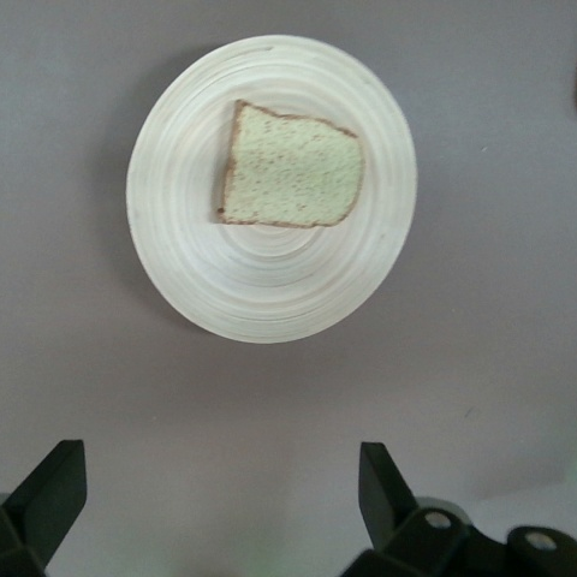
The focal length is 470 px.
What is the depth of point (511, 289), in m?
0.638
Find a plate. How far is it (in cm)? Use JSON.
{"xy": [260, 290], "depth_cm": 51.0}
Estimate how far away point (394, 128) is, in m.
0.475
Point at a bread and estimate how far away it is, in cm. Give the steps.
Location: (293, 168)
Edges: (229, 161), (361, 182)
Span in the image = √((361 − 229)² + (182 − 161)²) = 134 px
True span ≈ 14.1 cm
Distance = focal length × true span ÷ span in the image = 470 × 14.1 ÷ 134 = 49.5 cm
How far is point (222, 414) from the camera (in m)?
0.568
